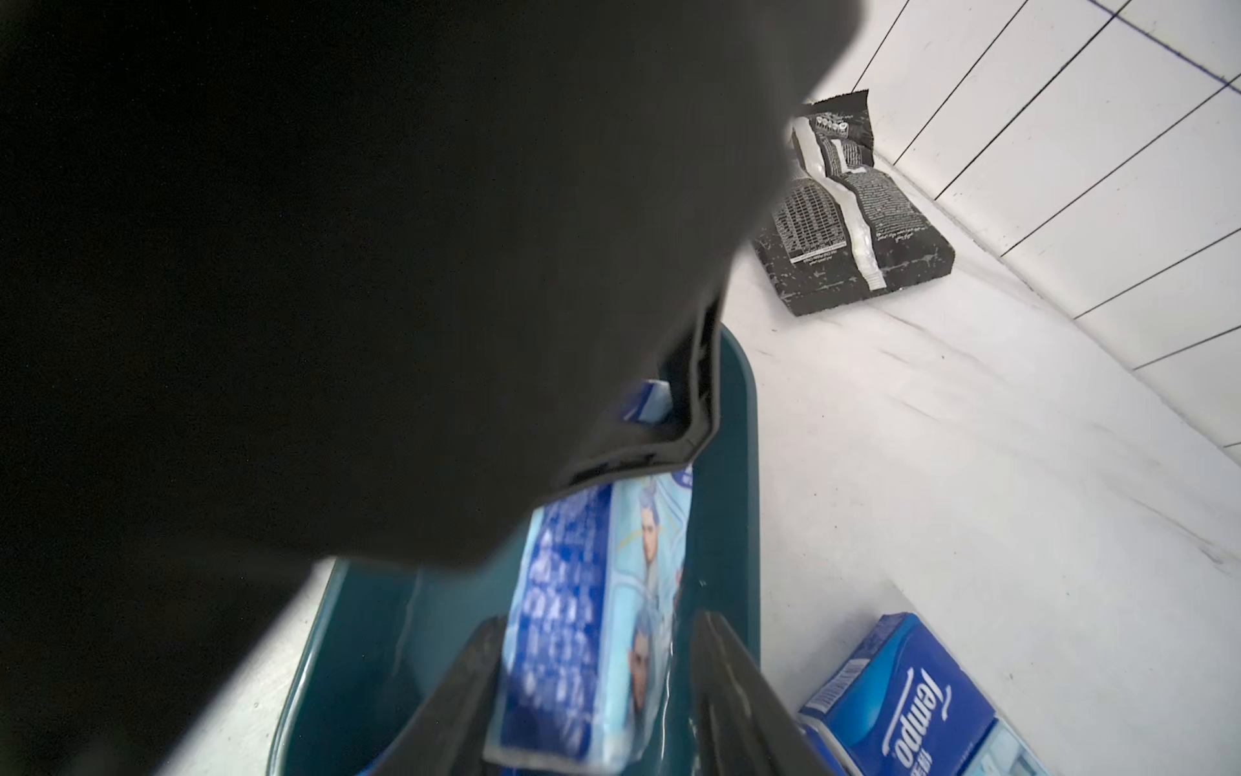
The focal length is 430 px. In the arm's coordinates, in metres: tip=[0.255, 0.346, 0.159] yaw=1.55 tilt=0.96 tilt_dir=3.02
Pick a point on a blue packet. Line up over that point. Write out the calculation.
Blue packet: pixel (588, 637)
Going straight down, the gripper lands at: (604, 635)
Error right in the image ~ -0.005 m
Error up in the image ~ 0.000 m
Image right, in the arm's axes = (cos(yaw), sin(yaw)) = (cos(1.55), sin(1.55)) = (0.021, 1.000)
Image up, in the arm's axes = (-sin(yaw), cos(yaw)) = (-1.000, 0.021)
Move = error right * image right + error up * image up = -0.005 * (0.021, 1.000) + 0.000 * (-1.000, 0.021) = (0.000, -0.005) m
New position = tip + move = (0.255, 0.346) + (0.000, -0.005) = (0.255, 0.341) m
Distance to move = sqrt(0.000**2 + (-0.005)**2) = 0.005 m
Lined up before moving (within 0.02 m)? 0.005 < 0.02, so yes
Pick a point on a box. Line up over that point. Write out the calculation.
Box: pixel (902, 718)
Going straight down, the gripper lands at: (604, 635)
Error right in the image ~ 0.154 m
Error up in the image ~ -0.029 m
Image right, in the arm's axes = (cos(yaw), sin(yaw)) = (cos(1.55), sin(1.55)) = (0.021, 1.000)
Image up, in the arm's axes = (-sin(yaw), cos(yaw)) = (-1.000, 0.021)
Move = error right * image right + error up * image up = 0.154 * (0.021, 1.000) + (-0.029) * (-1.000, 0.021) = (0.032, 0.153) m
New position = tip + move = (0.255, 0.346) + (0.032, 0.153) = (0.287, 0.499) m
Distance to move = sqrt(0.032**2 + 0.153**2) = 0.156 m
Lined up before moving (within 0.02 m)? 0.156 >= 0.02, so no
